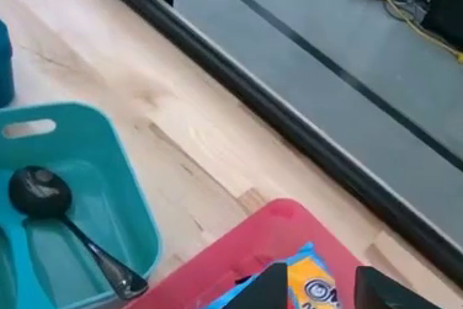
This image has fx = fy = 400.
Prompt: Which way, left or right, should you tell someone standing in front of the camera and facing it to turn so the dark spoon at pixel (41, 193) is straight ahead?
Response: right

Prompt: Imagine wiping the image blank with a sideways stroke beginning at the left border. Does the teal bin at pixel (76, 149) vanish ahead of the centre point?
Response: yes

